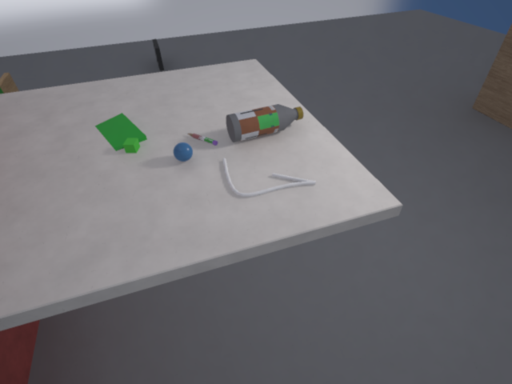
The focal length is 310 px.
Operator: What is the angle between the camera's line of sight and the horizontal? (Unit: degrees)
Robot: 41
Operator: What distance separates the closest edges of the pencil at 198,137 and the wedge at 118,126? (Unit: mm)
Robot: 91
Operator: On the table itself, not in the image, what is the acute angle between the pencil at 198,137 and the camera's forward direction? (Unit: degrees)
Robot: 57
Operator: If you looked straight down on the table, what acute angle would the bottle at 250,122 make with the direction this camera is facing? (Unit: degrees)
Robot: 68
